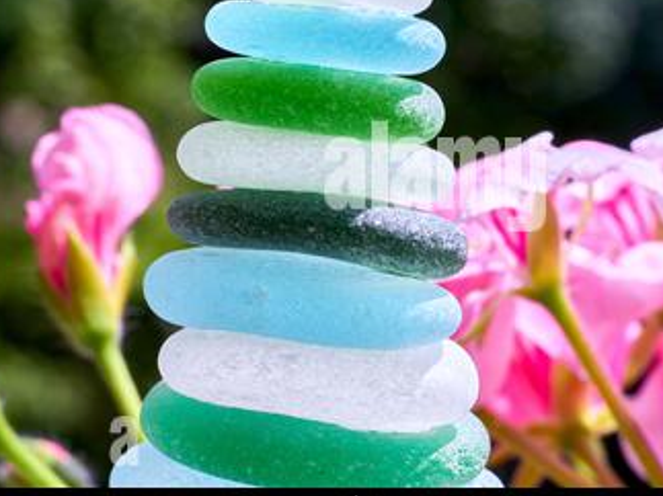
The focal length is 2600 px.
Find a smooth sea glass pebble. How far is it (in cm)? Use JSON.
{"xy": [183, 476], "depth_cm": 23.6}
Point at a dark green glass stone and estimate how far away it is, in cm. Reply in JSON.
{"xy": [323, 230], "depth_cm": 23.1}
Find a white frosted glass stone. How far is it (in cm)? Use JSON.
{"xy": [325, 382], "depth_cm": 22.9}
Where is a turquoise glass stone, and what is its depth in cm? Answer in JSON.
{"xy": [310, 449], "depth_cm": 23.1}
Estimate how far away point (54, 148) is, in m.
0.289
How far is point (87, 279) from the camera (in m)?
0.282
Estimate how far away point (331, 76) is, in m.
0.234
